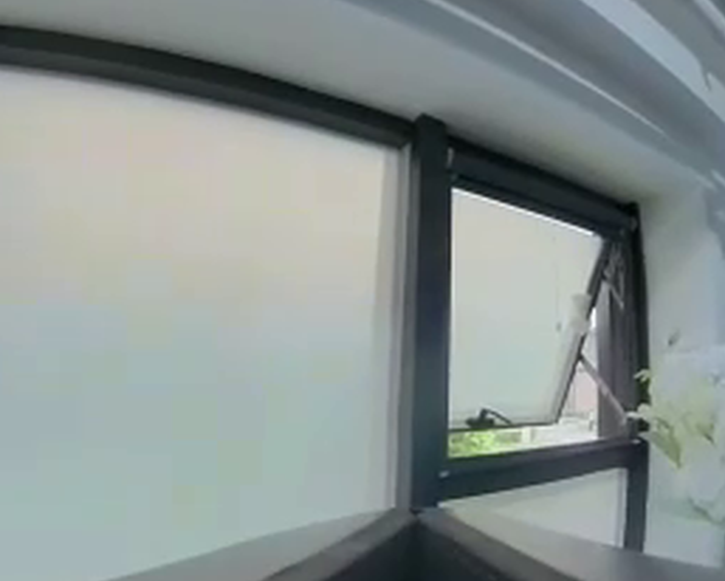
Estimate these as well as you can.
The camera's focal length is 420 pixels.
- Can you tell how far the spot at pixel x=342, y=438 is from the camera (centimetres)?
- 90.5 centimetres.
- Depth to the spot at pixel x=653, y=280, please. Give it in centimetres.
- 127.8 centimetres.
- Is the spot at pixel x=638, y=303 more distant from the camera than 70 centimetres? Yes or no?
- Yes.
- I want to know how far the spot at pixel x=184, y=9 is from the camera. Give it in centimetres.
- 69.0 centimetres.
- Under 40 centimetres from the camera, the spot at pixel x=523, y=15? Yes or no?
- No.
